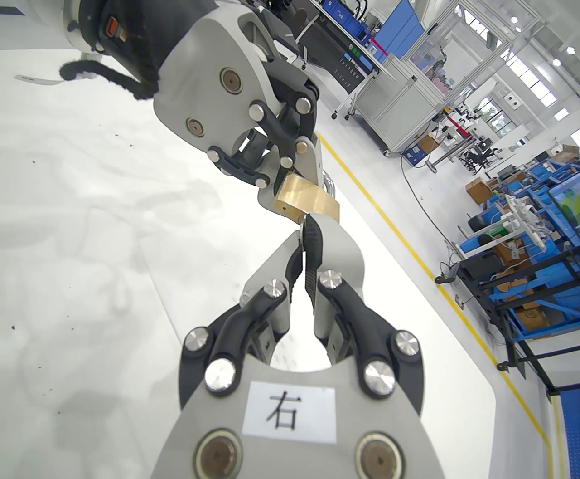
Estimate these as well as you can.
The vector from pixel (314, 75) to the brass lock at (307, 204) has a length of 150.4 in.
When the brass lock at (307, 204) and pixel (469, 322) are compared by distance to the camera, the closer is the brass lock at (307, 204).
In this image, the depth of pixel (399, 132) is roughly 112.6 in.
